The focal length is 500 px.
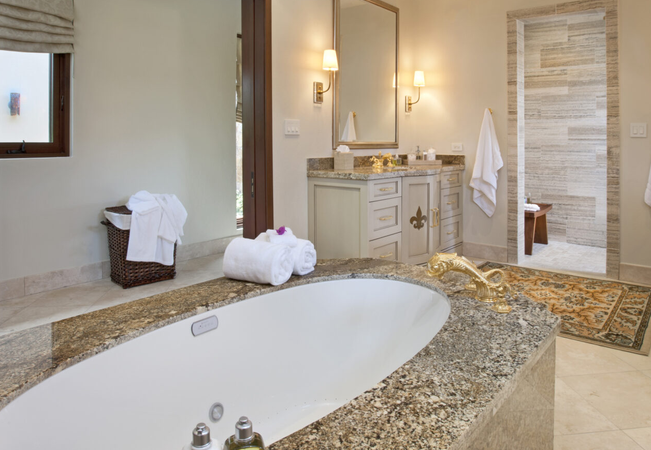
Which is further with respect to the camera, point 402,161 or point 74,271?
point 402,161

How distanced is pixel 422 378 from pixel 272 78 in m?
2.63

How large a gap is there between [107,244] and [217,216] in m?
1.07

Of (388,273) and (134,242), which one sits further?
(134,242)

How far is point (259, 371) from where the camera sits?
173cm

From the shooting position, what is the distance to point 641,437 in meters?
1.80

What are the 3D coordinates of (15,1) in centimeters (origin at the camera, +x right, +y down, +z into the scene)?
(-207, -150, 336)

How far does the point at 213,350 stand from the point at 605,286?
10.3 feet

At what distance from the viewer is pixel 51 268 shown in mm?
3613

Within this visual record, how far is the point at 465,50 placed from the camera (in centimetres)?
446

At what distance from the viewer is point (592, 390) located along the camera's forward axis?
7.07 ft

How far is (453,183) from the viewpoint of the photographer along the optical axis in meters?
4.47

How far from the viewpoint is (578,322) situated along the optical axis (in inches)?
115

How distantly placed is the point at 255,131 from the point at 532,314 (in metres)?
2.31

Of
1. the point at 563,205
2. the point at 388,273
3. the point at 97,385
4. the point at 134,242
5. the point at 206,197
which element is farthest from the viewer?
the point at 563,205

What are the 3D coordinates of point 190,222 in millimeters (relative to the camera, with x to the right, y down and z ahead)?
(-1198, -26, 4515)

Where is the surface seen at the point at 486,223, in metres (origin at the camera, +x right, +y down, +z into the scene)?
(1.46, -0.02, 4.51)

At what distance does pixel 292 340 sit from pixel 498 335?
30.4 inches

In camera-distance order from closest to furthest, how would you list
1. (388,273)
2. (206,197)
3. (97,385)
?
(97,385), (388,273), (206,197)

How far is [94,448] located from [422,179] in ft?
10.2

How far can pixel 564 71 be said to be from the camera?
17.4 feet

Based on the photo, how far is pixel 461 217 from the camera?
464 cm

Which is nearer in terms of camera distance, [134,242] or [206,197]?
[134,242]
